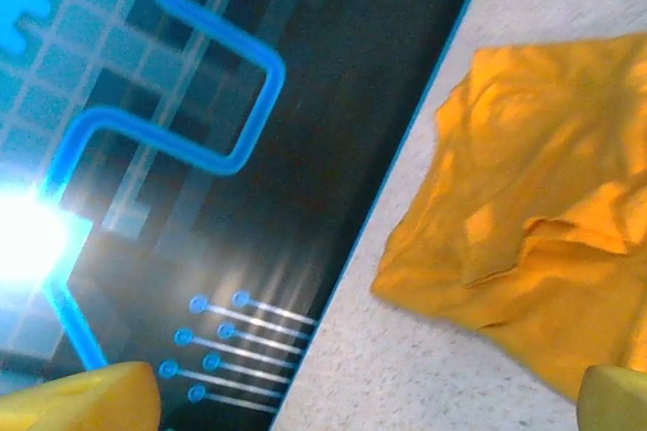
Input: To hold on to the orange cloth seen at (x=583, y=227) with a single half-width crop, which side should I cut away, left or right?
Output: left
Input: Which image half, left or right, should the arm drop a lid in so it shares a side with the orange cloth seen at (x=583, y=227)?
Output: right
